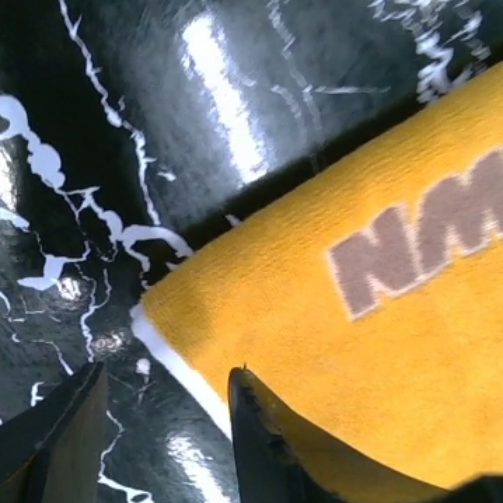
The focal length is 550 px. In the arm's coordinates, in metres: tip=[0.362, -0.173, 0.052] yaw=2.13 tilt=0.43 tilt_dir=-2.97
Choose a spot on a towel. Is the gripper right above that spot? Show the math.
Towel: pixel (425, 331)
Going straight down, the gripper lands at: (154, 331)
Gap right in the picture ≈ 0.096 m
Gap up in the picture ≈ -0.008 m
Picture right, in the arm's axes = (cos(yaw), sin(yaw)) = (cos(2.13), sin(2.13)) = (-0.531, 0.848)
Picture up, in the arm's axes = (-sin(yaw), cos(yaw)) = (-0.848, -0.531)
Move = gap right · picture right + gap up · picture up = 0.096 · (-0.531, 0.848) + (-0.008) · (-0.848, -0.531) = (-0.044, 0.086) m
Target = tip + move = (0.362, -0.173) + (-0.044, 0.086) = (0.318, -0.087) m
Distance to move = √((-0.044)² + 0.086²) = 0.097 m
Lined up (within 0.02 m)? 0.097 ≥ 0.02, so no
